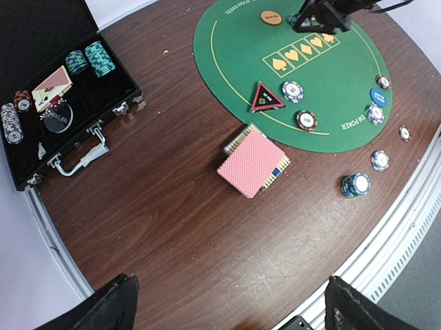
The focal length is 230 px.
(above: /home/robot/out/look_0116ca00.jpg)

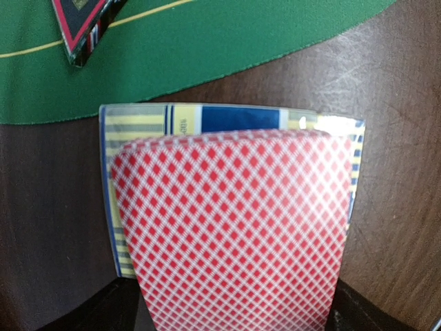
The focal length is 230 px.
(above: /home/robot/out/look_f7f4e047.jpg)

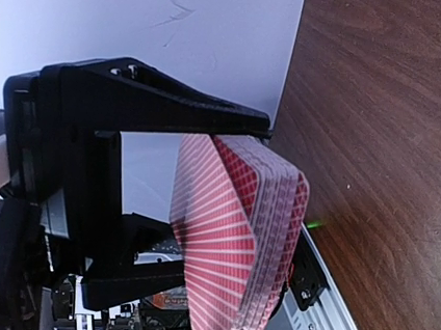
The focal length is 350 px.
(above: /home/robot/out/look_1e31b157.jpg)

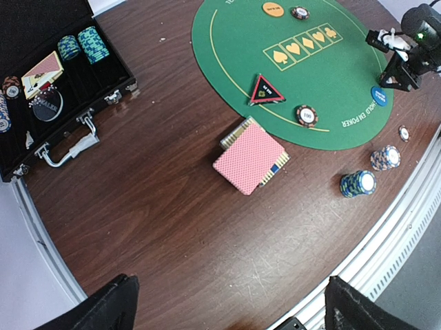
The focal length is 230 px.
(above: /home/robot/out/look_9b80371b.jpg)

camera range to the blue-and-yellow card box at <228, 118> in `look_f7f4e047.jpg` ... 6.8 centimetres
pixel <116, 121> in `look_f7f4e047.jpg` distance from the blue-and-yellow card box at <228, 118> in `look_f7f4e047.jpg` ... 3.5 centimetres
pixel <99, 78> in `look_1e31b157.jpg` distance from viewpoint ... 11.5 centimetres
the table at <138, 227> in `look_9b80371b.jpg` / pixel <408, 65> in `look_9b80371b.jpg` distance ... 58.2 centimetres
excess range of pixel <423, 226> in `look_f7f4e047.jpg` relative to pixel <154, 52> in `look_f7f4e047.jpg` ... 2.7 centimetres
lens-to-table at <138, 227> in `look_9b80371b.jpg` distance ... 32.2 centimetres
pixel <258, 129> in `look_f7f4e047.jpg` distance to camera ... 6.9 centimetres
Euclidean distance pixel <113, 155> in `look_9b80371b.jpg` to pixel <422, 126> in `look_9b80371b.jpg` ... 69.4 centimetres
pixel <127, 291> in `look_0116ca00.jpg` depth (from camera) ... 8.8 centimetres
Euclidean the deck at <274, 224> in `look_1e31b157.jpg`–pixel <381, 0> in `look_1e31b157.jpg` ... 30.4 centimetres
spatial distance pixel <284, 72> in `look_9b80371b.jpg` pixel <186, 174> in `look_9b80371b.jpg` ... 26.3 centimetres
